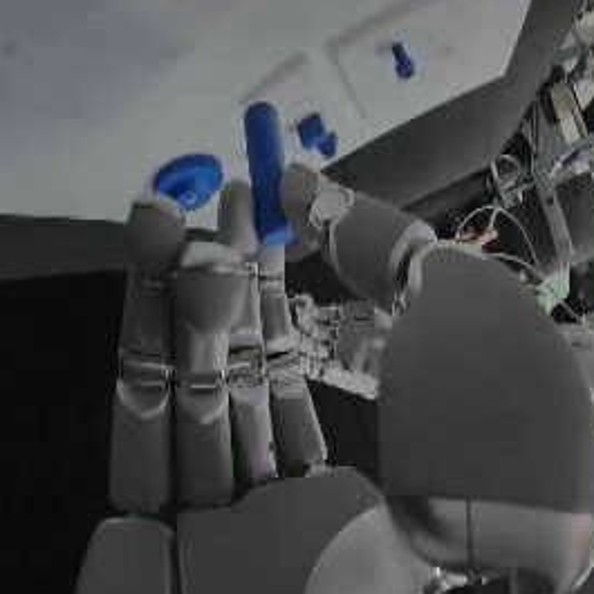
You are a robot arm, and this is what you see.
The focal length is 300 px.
(1) Does point (234, 90) lie farther from the camera than point (592, 189)? Return a boolean.
Solution: False
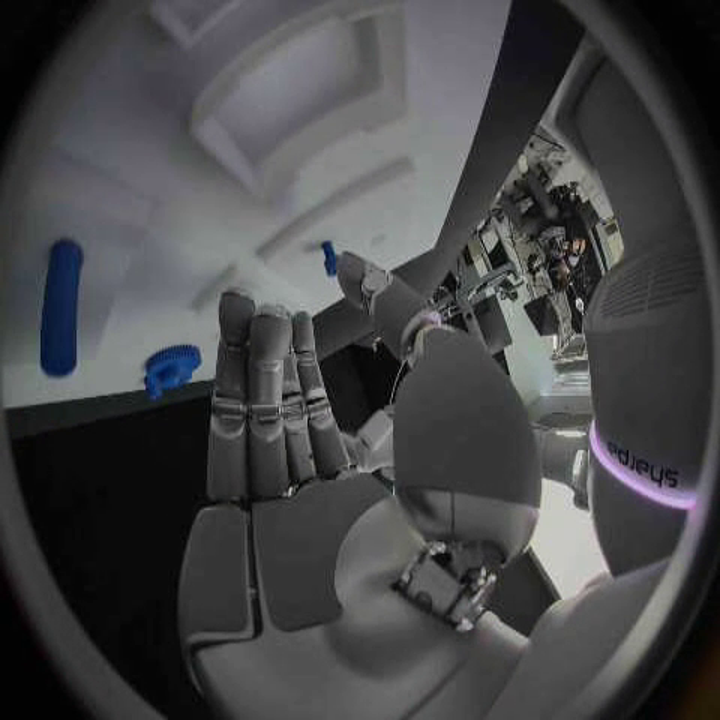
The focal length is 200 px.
(2) Does point (356, 320) lie farther from the camera than point (312, 267)? Return a boolean.
Solution: True
